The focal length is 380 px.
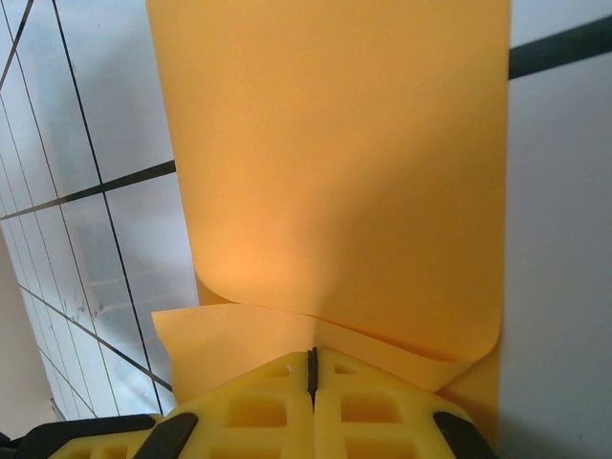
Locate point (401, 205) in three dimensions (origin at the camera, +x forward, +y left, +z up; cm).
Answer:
(6.7, -1.7, 0.5)

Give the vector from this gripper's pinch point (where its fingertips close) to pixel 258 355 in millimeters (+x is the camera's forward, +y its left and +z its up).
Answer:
(15, 16, 0)

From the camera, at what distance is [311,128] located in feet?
0.258

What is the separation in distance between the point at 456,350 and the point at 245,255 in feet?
0.194

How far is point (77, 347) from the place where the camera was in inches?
13.31

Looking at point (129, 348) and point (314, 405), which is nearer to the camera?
point (314, 405)

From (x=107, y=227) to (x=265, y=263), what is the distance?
0.130m

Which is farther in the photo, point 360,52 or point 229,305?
point 229,305

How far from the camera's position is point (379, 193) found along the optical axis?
0.230ft

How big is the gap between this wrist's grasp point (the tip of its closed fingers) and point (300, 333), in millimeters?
10

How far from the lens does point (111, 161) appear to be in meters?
0.165

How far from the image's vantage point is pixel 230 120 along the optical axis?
0.096 m

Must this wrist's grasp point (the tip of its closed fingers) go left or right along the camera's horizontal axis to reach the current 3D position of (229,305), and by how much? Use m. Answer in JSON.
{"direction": "left", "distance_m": 0.025}

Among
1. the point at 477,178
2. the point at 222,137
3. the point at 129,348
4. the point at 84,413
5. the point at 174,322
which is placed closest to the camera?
the point at 477,178

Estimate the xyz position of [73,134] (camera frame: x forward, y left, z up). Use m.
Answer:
(0.195, 0.121, 0.052)

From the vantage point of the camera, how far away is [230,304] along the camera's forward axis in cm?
11.2

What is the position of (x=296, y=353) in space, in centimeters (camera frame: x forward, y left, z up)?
(8.7, 0.2, -2.8)

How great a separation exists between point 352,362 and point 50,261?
0.344m

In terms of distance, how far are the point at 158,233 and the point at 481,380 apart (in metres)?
0.123

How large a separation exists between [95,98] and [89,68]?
0.039ft

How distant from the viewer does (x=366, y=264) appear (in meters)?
0.076

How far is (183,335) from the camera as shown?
13.0cm

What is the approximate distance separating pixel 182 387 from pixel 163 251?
0.052m

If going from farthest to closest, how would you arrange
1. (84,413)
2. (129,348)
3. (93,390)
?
1. (84,413)
2. (93,390)
3. (129,348)

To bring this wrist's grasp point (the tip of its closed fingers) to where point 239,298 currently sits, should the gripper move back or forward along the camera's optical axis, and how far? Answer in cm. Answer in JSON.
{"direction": "forward", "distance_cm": 1.7}

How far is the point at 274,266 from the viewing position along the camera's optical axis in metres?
0.096

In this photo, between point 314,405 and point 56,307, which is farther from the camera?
point 56,307
